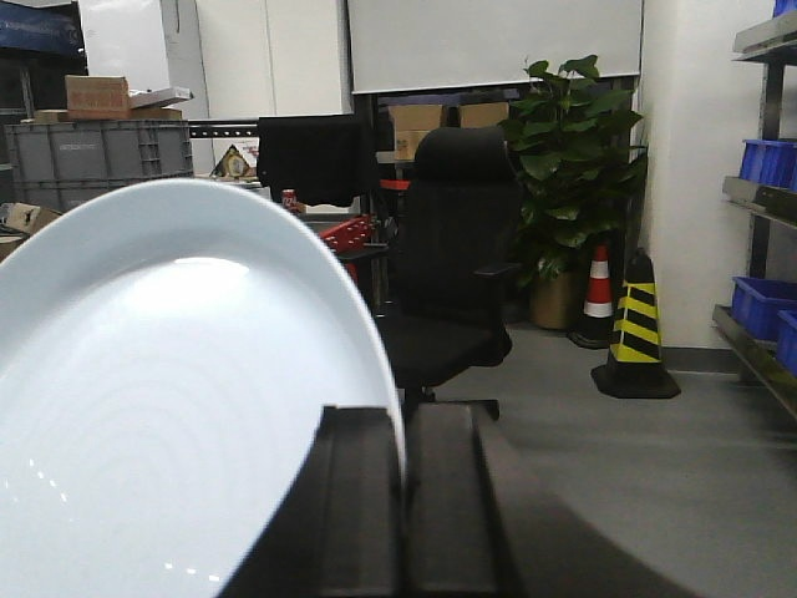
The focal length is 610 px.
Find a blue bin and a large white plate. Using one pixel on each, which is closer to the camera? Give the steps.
Blue bin: pixel (767, 162), depth ≈ 202.8 cm
Large white plate: pixel (183, 329), depth ≈ 17.3 cm
Comparison: 17.3 < 202.8
Closer to the camera: large white plate
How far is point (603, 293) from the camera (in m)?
2.904
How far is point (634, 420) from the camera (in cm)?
229.4
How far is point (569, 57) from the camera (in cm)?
324.8
